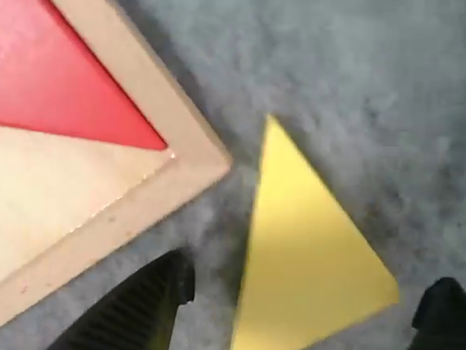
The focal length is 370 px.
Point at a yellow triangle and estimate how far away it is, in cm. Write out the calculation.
Location: (306, 256)
Endpoints: (247, 249), (388, 272)
Span in the image = sqrt((388 - 247)**2 + (272 - 249)**2) = 143 px
Real span ~ 4.2 cm
Depth = focal length * real span / span in the image = 370 * 4.2 / 143 = 10.9 cm
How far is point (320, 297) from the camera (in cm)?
11.3
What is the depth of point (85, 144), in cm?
9.9
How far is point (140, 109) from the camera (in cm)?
8.9
